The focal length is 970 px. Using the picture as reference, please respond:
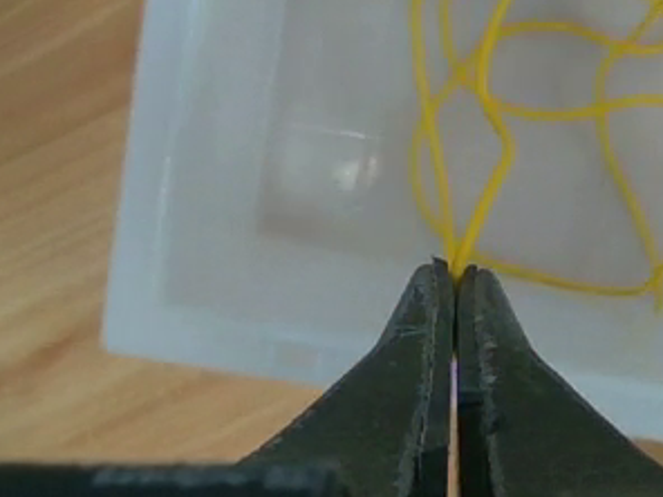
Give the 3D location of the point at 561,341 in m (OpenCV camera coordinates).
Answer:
(0.048, 0.019, 0.200)

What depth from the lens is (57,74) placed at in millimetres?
256

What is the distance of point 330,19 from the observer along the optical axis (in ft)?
0.792

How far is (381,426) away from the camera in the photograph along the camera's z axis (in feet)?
0.285

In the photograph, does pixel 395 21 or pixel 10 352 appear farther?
pixel 10 352

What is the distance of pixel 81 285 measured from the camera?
265 mm

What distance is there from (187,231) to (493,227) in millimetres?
92

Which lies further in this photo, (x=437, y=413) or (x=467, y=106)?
(x=467, y=106)

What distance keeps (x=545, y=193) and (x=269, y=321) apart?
9.4cm

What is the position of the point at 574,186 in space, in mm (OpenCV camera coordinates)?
(62, -16, 241)

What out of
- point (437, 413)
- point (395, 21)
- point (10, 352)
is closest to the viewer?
point (437, 413)

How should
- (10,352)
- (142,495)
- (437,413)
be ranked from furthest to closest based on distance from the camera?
1. (10,352)
2. (437,413)
3. (142,495)

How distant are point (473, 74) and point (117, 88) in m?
0.091

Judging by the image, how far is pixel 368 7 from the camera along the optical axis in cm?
24.0

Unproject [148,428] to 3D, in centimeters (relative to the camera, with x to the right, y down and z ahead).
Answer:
(-4.7, 4.7, 27.1)

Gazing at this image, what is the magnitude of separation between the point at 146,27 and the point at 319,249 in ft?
0.297

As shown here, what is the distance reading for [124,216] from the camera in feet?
0.584

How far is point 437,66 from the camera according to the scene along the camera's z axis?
240mm

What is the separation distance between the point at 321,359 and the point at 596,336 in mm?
65

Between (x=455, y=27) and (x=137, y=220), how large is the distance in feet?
0.333

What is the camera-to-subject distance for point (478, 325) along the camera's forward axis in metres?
0.114

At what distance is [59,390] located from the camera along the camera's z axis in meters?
0.272

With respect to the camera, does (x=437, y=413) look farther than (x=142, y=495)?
Yes
